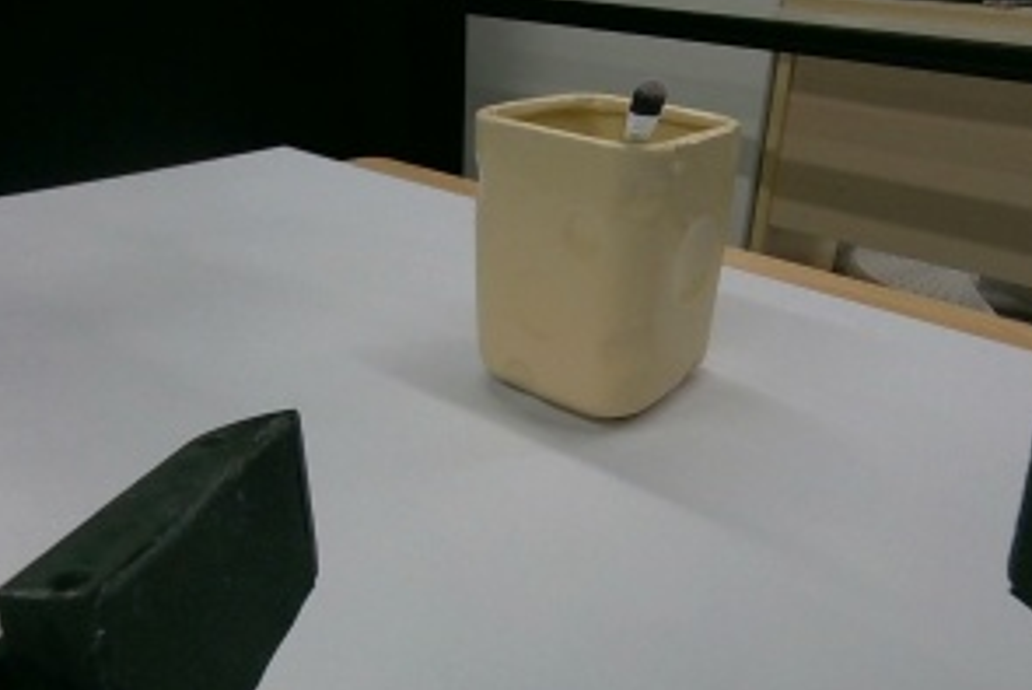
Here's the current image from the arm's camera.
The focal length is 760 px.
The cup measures 9.7 cm across.
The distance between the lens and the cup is 25.5 cm.
